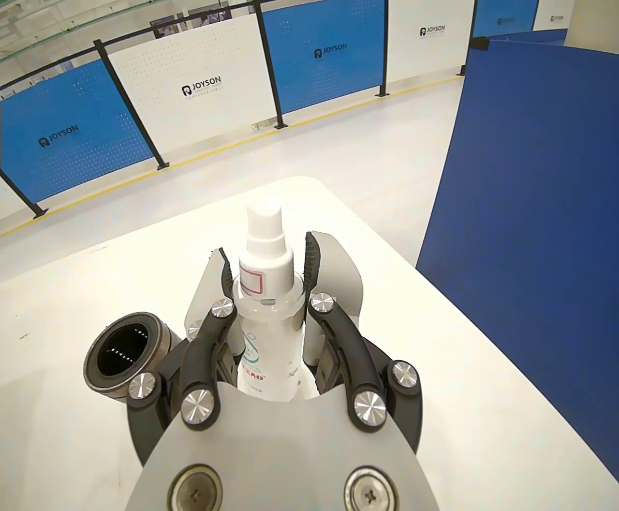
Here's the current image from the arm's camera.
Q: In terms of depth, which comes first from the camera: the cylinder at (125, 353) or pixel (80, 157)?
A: cylinder at (125, 353)
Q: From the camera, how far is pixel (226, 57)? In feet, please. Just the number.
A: 7.0
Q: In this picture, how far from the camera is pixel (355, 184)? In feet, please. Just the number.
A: 5.2
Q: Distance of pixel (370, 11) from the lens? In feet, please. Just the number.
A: 7.6
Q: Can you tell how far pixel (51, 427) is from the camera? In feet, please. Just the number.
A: 0.6
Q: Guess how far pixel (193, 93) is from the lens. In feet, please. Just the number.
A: 7.3
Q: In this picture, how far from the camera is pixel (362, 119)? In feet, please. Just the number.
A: 7.9
